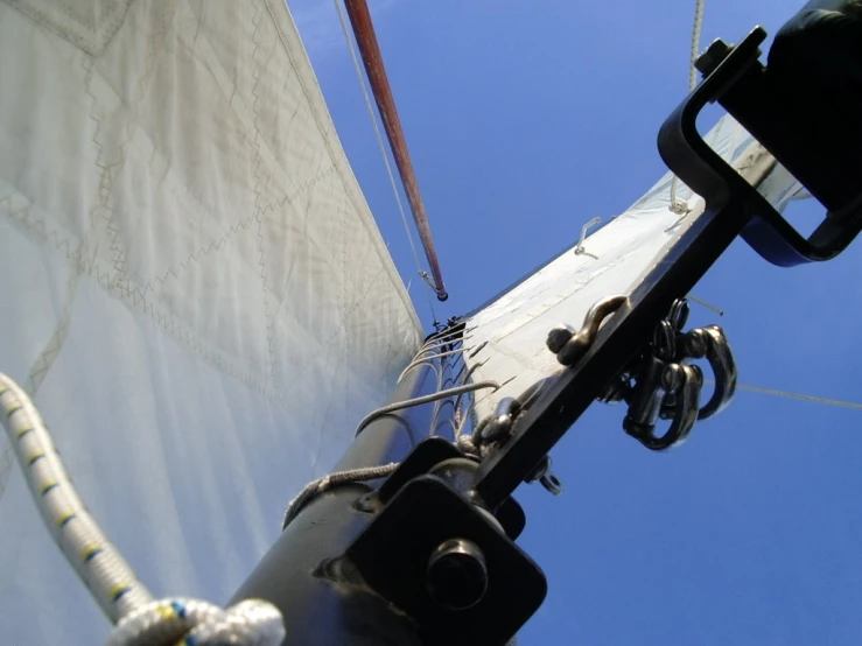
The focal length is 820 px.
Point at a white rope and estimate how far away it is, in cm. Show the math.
Pixel: (335, 482)
Edges: (285, 512), (397, 462)
Size in pixels = sqrt((397 - 285)^2 + (512 - 462)^2) = 123 px
Real size: about 9.0 cm
Depth = focal length * real size / size in pixels = 820 * 9.0 / 123 = 60.0 cm
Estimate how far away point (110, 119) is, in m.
0.792
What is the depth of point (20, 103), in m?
0.665
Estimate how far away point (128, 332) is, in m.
0.794
